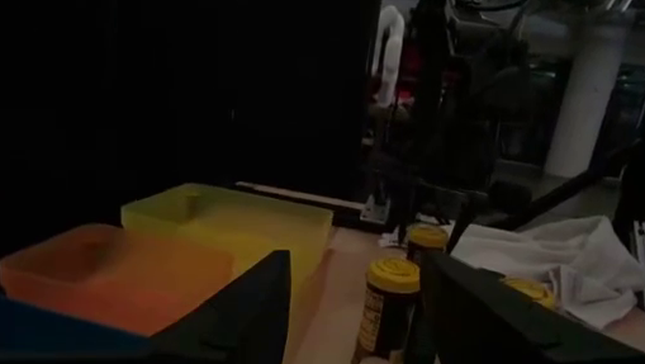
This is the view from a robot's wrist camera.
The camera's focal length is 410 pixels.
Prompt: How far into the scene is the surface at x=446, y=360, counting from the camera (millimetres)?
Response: The surface at x=446, y=360 sits about 89 millimetres away.

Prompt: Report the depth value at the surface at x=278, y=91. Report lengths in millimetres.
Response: Approximately 1607 millimetres.

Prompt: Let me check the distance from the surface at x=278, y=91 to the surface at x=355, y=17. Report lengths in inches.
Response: It's about 15.6 inches.

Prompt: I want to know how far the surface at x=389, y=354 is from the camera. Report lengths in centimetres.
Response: Maybe 35.2 centimetres.

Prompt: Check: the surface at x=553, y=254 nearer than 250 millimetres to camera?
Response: No

